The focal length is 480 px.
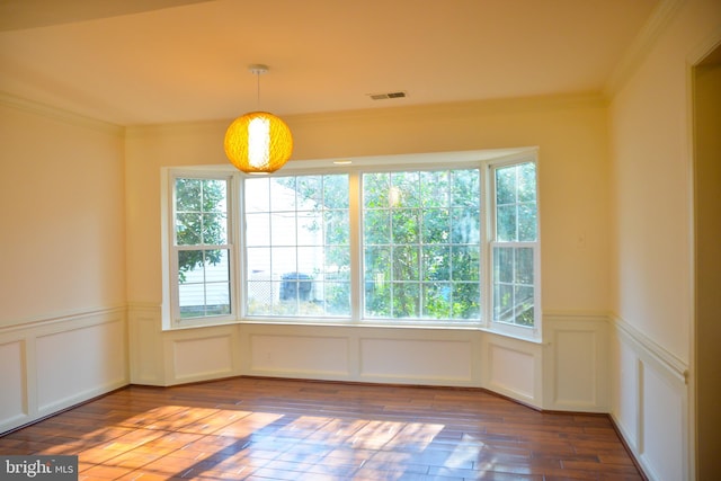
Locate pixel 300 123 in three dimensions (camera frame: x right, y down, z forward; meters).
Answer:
(-0.58, -1.12, 4.55)

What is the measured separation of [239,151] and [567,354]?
3.06 m

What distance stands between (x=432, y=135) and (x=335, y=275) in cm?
175

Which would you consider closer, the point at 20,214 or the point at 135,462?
the point at 135,462

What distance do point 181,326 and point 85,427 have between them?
1.31 metres

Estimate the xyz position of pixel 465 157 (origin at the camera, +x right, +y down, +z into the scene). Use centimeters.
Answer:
(99, -78, 445)

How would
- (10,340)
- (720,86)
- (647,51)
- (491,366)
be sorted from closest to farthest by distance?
(720,86) → (647,51) → (10,340) → (491,366)

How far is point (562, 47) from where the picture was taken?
9.63ft

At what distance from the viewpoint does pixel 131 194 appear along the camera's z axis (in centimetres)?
489

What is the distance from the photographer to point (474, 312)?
4.67 meters

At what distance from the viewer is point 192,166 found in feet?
15.8

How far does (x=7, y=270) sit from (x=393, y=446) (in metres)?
3.23

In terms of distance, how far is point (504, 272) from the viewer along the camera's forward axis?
4426mm

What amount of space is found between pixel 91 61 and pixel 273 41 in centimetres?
125

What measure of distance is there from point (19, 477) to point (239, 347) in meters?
2.32

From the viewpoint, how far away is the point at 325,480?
2.89 metres

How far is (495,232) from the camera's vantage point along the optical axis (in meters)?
4.53

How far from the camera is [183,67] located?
10.4 feet

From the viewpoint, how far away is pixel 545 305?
13.1 ft

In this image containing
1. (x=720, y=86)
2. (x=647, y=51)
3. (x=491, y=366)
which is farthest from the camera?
(x=491, y=366)

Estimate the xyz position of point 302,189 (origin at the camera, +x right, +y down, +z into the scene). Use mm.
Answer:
(-618, -540, 5070)

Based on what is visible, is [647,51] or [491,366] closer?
[647,51]

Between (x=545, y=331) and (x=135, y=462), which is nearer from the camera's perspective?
(x=135, y=462)
